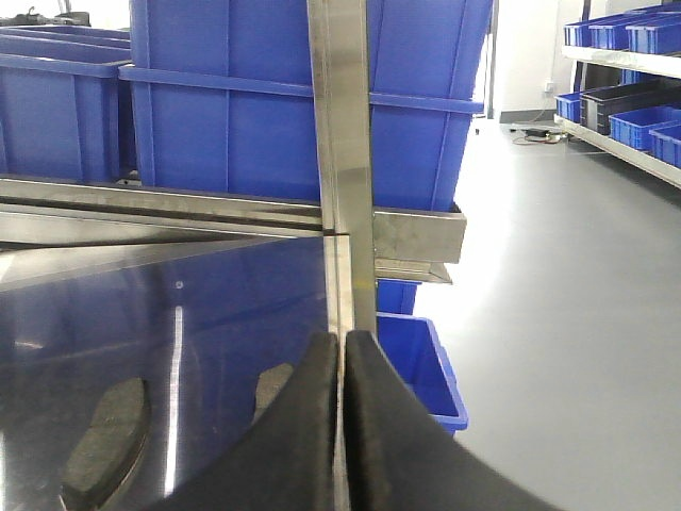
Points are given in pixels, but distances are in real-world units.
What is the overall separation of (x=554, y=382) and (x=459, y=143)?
1293 millimetres

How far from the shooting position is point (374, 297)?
688 mm

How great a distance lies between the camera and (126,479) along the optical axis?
315mm

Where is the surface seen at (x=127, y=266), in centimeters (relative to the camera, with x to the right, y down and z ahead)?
(-24.8, 3.2, 60.7)

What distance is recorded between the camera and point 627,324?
80.23 inches

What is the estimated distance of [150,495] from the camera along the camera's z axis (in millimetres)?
304

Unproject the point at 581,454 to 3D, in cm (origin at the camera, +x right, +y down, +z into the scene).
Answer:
(65.4, 59.1, 146.8)

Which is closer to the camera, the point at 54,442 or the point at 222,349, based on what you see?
the point at 54,442

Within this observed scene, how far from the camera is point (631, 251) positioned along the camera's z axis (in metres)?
2.59

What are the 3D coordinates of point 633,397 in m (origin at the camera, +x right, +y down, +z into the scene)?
(0.905, 0.495, 1.667)

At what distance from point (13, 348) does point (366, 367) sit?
0.46 metres

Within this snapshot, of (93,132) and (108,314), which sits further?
(93,132)

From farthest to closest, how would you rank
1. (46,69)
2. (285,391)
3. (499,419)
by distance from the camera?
1. (499,419)
2. (46,69)
3. (285,391)

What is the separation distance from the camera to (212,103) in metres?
0.70

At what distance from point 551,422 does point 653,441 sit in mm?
267

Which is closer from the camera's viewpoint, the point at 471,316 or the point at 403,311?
the point at 403,311

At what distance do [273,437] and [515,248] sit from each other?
275.3 centimetres

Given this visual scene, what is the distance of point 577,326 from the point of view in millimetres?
2034

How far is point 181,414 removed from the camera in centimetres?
36.7

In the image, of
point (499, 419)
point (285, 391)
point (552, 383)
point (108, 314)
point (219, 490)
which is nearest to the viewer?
point (219, 490)

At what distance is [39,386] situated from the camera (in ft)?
1.31

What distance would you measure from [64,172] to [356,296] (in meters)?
0.44

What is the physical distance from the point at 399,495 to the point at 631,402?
186.9cm
